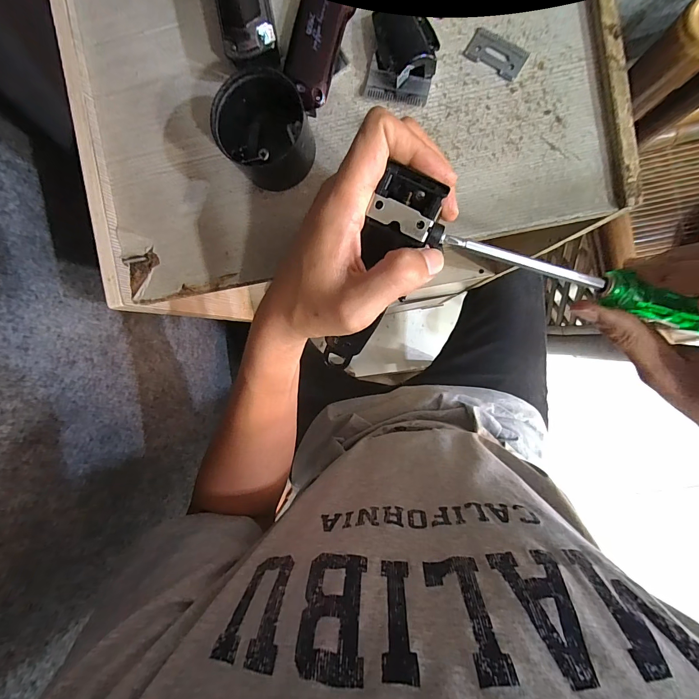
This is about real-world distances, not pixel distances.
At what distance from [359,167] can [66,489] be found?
385 millimetres

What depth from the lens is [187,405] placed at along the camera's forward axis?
0.552 metres

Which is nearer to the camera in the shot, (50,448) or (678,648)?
(678,648)

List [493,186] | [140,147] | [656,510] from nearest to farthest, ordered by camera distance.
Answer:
[493,186] → [140,147] → [656,510]

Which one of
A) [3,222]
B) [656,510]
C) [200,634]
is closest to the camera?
[200,634]

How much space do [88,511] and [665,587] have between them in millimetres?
636

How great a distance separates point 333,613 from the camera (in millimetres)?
212

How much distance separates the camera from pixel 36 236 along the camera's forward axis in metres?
0.357

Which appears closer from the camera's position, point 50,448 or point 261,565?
point 261,565

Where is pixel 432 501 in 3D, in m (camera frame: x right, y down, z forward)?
(0.074, 0.135, 0.316)

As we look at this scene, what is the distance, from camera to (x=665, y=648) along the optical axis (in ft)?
0.611

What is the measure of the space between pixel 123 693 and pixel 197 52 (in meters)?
0.424

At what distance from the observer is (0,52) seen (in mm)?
223

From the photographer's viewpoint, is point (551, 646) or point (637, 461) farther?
point (637, 461)

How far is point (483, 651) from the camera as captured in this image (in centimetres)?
18.2

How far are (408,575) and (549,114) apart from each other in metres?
0.332

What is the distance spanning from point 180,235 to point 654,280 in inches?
12.49

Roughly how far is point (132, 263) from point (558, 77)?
348mm

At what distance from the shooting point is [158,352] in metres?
0.508

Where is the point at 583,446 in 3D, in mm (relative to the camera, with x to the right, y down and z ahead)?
(358, 148, 544)

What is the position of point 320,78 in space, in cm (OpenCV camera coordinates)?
(-2.1, -19.3, 25.3)

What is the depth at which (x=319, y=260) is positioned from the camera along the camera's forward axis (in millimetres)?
197

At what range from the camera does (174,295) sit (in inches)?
11.38
